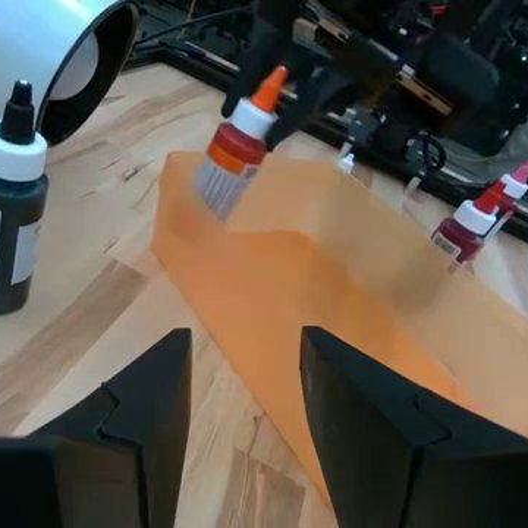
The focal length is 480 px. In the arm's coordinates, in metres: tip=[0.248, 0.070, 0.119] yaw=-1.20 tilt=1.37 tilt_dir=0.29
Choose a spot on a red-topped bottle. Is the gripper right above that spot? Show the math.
Red-topped bottle: pixel (459, 233)
Going straight down, the gripper lands: below the picture
Error right in the picture: about 0.214 m
Error up in the picture: about 0.249 m
Picture right, in the arm's axes = (cos(yaw), sin(yaw)) = (cos(-1.20), sin(-1.20)) = (0.362, -0.932)
Picture up, in the arm's axes = (-sin(yaw), cos(yaw)) = (0.932, 0.362)
Move = error right * picture right + error up * picture up = 0.214 * (0.362, -0.932) + 0.249 * (0.932, 0.362) = (0.310, -0.109) m
New position = tip + move = (0.248, 0.070) + (0.310, -0.109) = (0.558, -0.039) m
Distance to move = sqrt(0.310^2 + (-0.109)^2) = 0.329 m
Lined up (within 0.02 m)? 0.329 >= 0.02, so no
